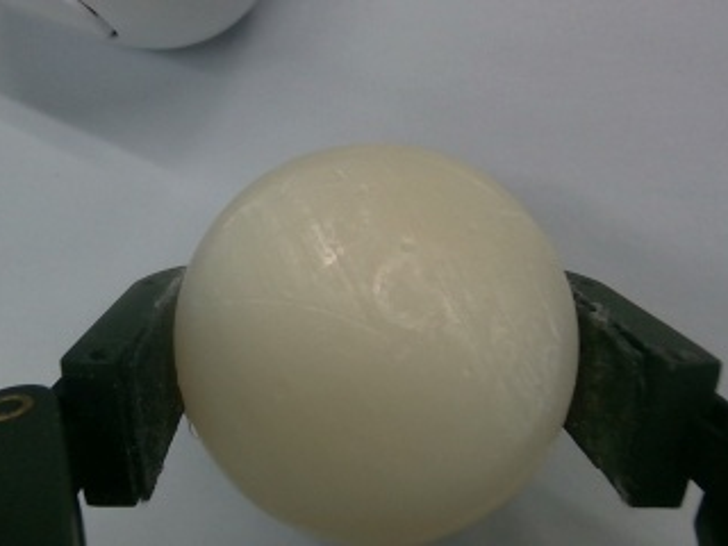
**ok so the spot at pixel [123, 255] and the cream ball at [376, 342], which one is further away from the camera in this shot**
The spot at pixel [123, 255]

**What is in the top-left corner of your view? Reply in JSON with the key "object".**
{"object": "part of a white rounded object with a small dark mark"}

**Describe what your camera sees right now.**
A scuffed cream-coloured ball is between my two black gripper fingers above a plain whitish surface, with part of a white rounded object at the top left.

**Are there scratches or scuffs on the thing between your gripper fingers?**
Yes, there are scuffs.

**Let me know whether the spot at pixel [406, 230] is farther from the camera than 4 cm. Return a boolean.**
True

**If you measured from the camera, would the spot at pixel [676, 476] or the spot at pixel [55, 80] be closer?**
The spot at pixel [676, 476]

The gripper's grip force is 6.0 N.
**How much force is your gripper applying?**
My gripper is applying 6.0 N of force.

